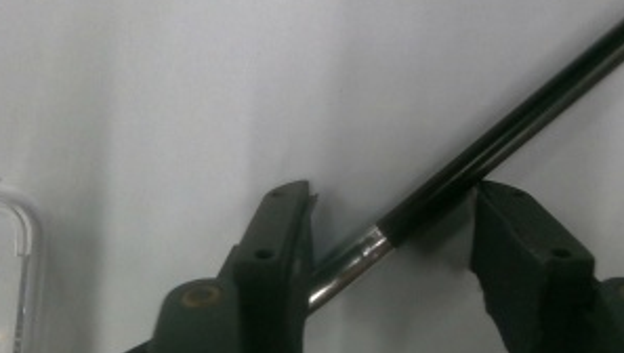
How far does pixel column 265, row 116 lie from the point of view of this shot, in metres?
About 0.104 m from the camera.
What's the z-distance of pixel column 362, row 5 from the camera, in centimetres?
I'd say 10.1 cm.
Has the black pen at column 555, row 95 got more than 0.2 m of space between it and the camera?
no
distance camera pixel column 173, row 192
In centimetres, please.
Depth: 10.7 cm.
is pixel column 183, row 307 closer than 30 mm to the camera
no
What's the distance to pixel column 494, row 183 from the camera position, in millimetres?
Pixel column 494, row 183 sits about 96 mm away.
